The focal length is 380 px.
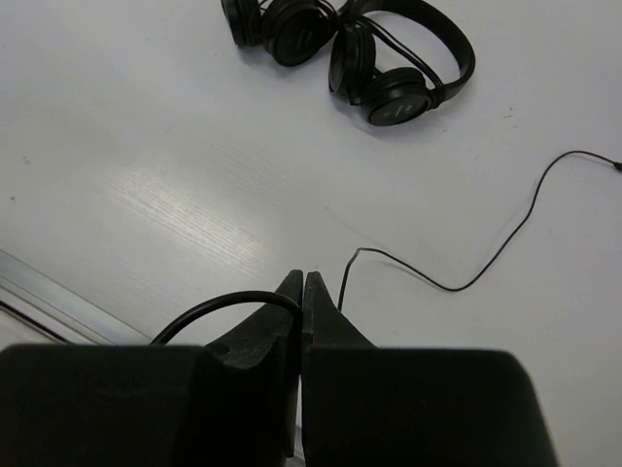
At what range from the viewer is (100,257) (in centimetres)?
36.4

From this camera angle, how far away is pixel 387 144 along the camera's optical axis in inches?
16.36

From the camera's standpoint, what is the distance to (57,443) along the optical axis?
0.094 feet

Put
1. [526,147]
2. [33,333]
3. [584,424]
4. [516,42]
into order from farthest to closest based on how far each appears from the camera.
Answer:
1. [516,42]
2. [526,147]
3. [584,424]
4. [33,333]

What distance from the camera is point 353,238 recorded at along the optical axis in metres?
0.39

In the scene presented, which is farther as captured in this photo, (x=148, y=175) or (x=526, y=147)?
(x=526, y=147)

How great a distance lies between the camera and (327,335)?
0.08 meters

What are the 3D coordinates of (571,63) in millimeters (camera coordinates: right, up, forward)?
(309, 204, 461)

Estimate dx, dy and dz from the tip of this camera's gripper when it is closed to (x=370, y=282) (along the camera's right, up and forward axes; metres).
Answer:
(0.057, -0.033, 0.233)

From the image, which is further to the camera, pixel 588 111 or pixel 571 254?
pixel 588 111

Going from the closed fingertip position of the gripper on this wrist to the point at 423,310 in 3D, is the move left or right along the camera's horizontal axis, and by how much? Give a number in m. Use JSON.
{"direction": "right", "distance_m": 0.109}

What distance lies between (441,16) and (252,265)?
0.35 meters

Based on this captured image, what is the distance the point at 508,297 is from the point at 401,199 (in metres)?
0.15

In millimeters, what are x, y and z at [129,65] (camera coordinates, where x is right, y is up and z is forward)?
(-205, 178, 408)

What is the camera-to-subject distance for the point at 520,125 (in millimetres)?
436

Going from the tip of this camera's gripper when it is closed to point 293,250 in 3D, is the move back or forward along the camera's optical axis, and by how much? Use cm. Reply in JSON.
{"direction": "forward", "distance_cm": 23.3}

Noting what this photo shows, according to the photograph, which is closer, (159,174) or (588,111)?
(159,174)

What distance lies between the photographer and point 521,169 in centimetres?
42.4

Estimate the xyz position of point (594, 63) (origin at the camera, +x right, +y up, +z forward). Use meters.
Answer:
(0.338, 0.205, 0.464)

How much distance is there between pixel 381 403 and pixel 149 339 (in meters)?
0.37

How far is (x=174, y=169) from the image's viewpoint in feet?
1.27

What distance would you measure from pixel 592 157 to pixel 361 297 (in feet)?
1.05

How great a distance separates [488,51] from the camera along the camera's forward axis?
45.4cm

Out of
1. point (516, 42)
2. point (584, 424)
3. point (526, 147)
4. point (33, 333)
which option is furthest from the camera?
point (516, 42)

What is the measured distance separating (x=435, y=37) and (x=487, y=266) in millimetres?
274

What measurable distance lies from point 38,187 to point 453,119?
0.44 metres

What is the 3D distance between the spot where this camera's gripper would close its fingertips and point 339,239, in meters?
0.24
